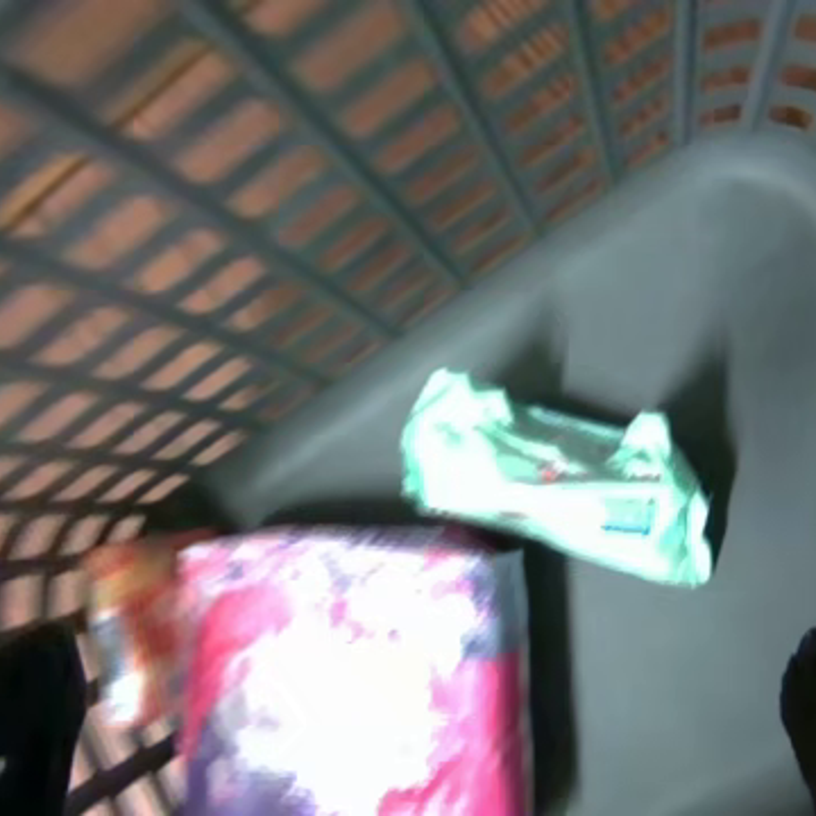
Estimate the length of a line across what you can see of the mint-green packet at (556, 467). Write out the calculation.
Real span ~ 11.3 cm
Endpoints: (406, 422), (706, 512)
Span in the image = sqrt((706 - 406)**2 + (512 - 422)**2) = 313 px
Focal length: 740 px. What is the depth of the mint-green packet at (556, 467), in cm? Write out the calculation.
Distance = focal length * real span / span in the image = 740 * 11.3 / 313 = 26.7 cm
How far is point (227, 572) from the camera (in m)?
0.288
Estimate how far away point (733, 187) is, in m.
0.294
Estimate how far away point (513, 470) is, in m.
0.265
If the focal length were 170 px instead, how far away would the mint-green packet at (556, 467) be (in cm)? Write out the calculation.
Distance = focal length * real span / span in the image = 170 * 11.3 / 313 = 6.1 cm
